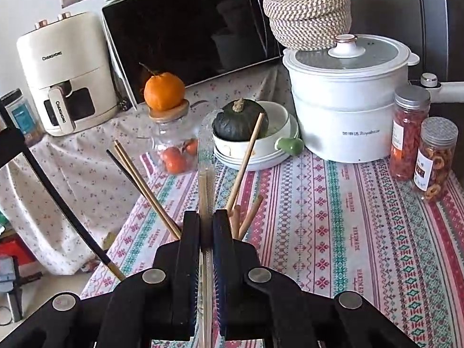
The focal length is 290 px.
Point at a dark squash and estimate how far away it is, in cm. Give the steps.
Pixel: (235, 122)
Edge pixels: (240, 98), (240, 141)
Apparent size = 141 - 98 = 43 px
Physical size ≈ 7.7 cm
Distance from the camera = focal length · physical size / apparent size = 290 · 7.7 / 43 = 51.9 cm
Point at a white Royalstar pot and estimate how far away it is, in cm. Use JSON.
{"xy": [343, 88], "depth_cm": 39.0}
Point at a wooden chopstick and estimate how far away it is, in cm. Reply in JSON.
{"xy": [125, 158], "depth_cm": 31.1}
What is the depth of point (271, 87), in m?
0.753
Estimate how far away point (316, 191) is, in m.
0.451
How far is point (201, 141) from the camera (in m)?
0.611
